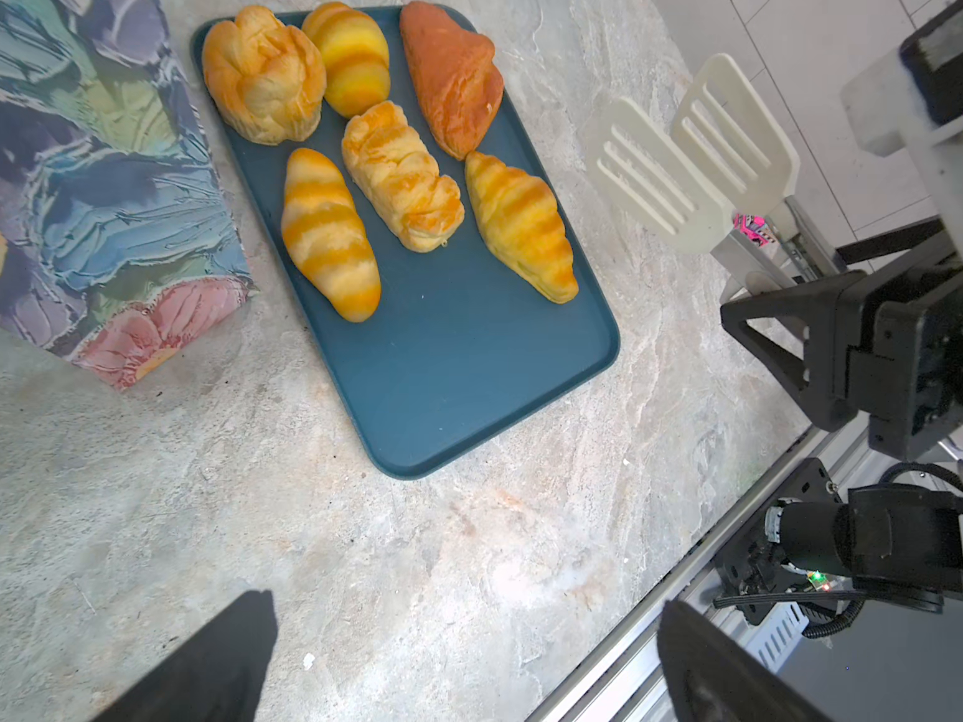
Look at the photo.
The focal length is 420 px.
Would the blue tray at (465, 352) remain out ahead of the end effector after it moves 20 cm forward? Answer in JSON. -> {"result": true}
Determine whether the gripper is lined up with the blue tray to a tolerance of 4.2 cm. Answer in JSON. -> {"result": false}
